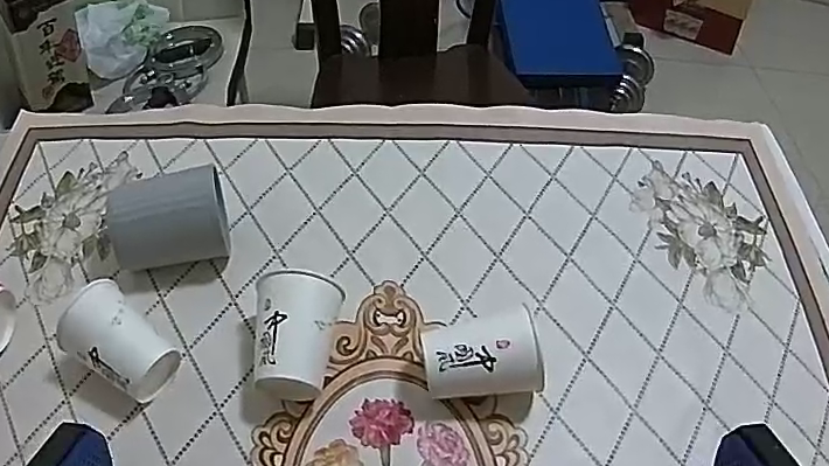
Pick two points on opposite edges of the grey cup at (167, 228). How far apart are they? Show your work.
Real size ≈ 8.1 cm
Opposite edges: (157, 175), (175, 264)
Size in the image = √((175 − 157)² + (264 − 175)²) = 91 px
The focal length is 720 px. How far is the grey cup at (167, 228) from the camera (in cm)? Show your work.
Depth = focal length × real size / size in the image = 720 × 8.1 / 91 = 64.1 cm
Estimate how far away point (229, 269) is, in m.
0.657
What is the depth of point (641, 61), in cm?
197.9
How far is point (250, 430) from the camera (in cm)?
55.4
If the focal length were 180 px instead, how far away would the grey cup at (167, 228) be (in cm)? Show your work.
Depth = focal length × real size / size in the image = 180 × 8.1 / 91 = 16.0 cm
